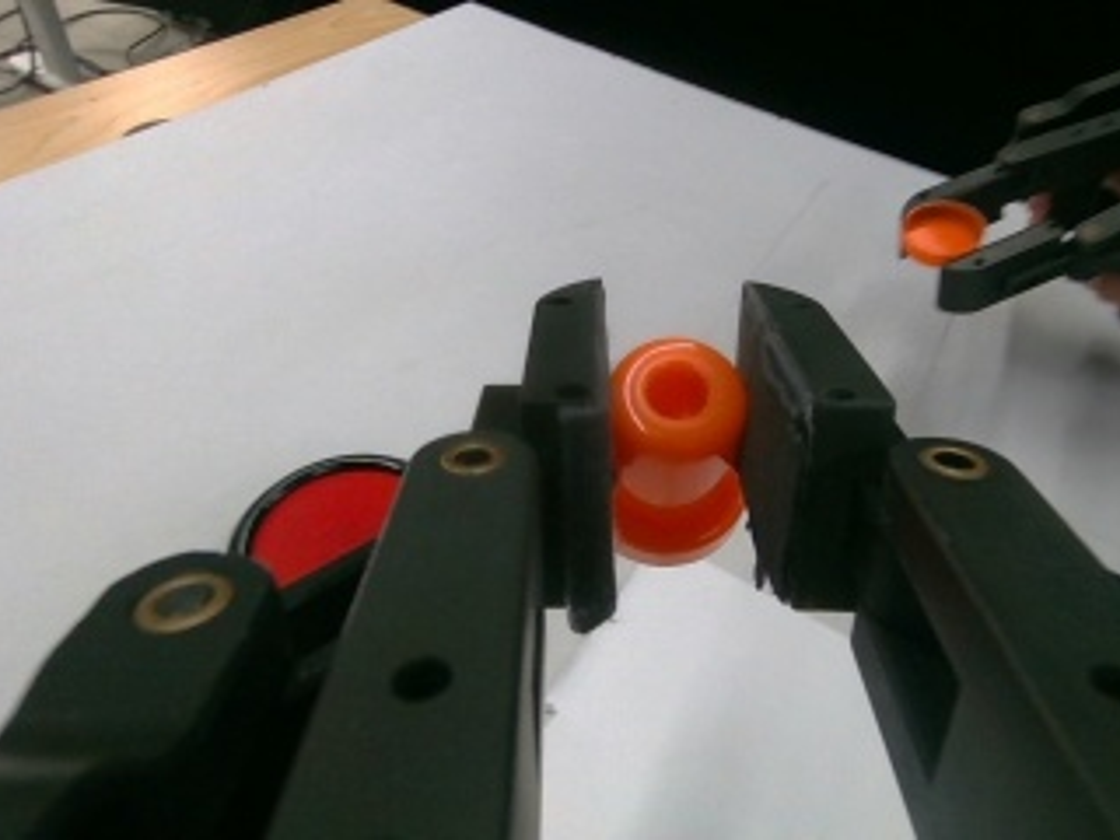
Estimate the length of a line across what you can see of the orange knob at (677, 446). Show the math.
Actual size ≈ 3.1 cm
Endpoints: (677, 341), (677, 561)
Size in the image = 561 - 341 = 220 px
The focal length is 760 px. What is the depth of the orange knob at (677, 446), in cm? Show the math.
Distance from the camera = focal length · actual size / size in the image = 760 · 3.1 / 220 = 10.7 cm
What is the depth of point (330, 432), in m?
0.260
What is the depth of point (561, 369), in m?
0.086
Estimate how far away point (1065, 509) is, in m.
0.290
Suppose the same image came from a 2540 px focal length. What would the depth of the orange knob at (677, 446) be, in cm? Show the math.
Distance from the camera = focal length · actual size / size in the image = 2540 · 3.1 / 220 = 35.8 cm
